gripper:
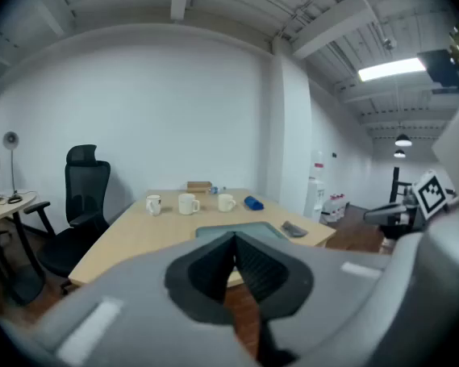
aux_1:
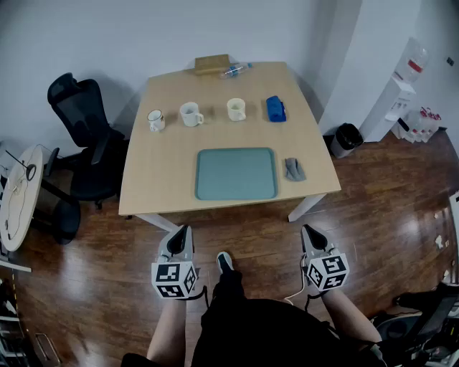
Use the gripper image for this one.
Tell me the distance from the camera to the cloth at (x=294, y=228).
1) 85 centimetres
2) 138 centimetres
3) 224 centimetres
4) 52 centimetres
4
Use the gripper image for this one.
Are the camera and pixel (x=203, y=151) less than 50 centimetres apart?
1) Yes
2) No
2
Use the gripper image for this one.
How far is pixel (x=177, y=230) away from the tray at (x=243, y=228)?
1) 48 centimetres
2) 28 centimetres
2
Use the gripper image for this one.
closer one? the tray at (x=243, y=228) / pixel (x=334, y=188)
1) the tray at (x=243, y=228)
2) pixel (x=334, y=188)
1
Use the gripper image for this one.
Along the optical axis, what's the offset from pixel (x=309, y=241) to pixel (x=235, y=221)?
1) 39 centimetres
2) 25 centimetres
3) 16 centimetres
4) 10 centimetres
3
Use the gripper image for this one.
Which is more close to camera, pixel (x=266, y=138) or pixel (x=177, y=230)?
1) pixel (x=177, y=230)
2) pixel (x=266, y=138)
1
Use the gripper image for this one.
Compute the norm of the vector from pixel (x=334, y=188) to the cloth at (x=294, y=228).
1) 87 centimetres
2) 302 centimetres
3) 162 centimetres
2
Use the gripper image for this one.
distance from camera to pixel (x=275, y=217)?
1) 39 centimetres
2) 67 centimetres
2
